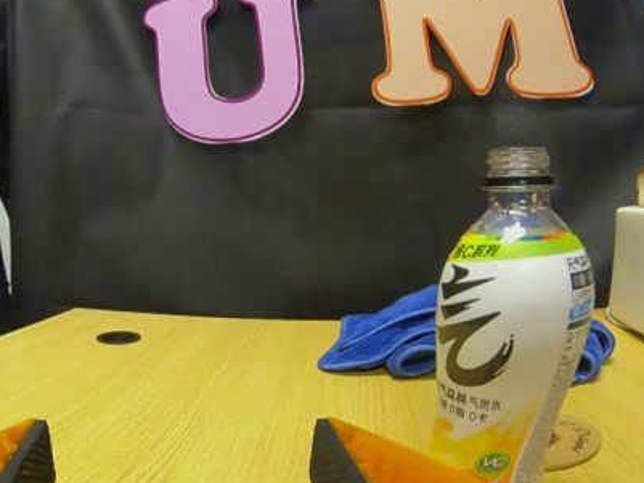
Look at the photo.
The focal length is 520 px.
Query: Find the distance between pixel <151, 291> and the camera. Report lengths in cm.
Result: 83.4
Query: Which of the two, pixel <50, 302> or pixel <638, 227>, is further from the camera?
Result: pixel <50, 302>
Query: How far does pixel <302, 151> lie from the point of view of this shot? Report lengths in cm.
Result: 80.7
Query: For pixel <217, 201> and pixel <175, 477>, whose distance to the camera is larger?
Result: pixel <217, 201>
Query: Along the viewing direction, how far away is pixel <267, 114>? Report lengths in cm.
Result: 81.0
